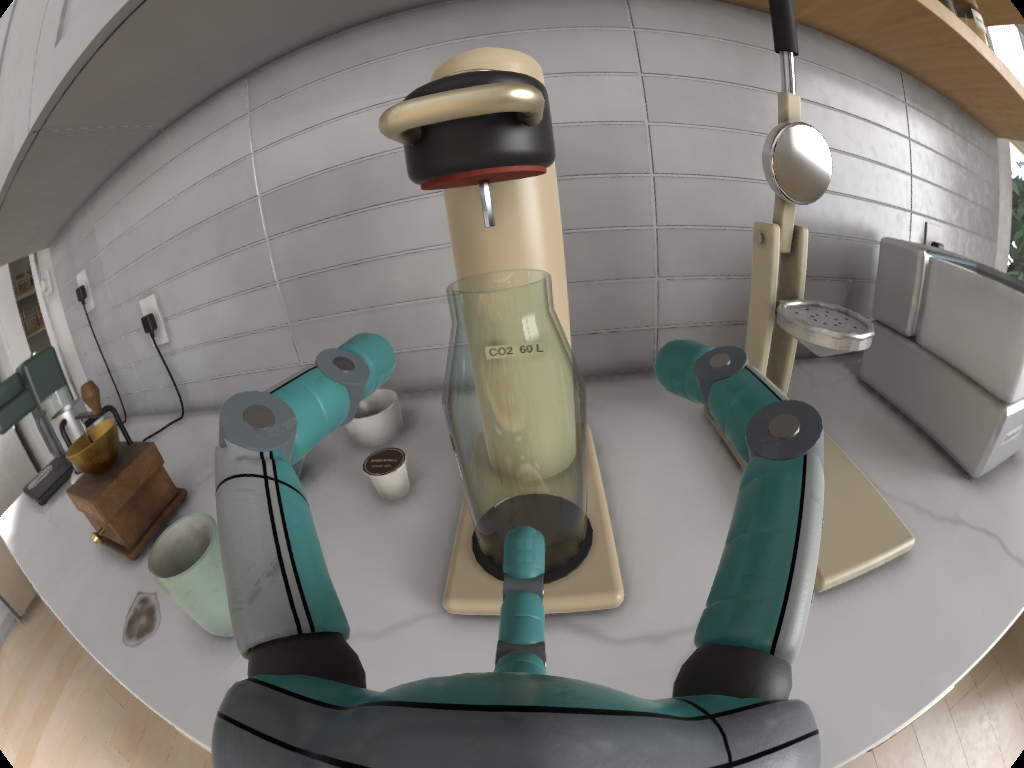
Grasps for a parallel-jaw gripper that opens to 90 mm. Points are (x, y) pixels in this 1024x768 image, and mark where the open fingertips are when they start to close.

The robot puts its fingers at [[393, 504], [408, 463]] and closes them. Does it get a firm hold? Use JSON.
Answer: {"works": true}

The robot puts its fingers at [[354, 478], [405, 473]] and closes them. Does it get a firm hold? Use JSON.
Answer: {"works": false, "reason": "finger_hits_object"}

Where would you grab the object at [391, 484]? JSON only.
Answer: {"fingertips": [[363, 493], [421, 471]]}

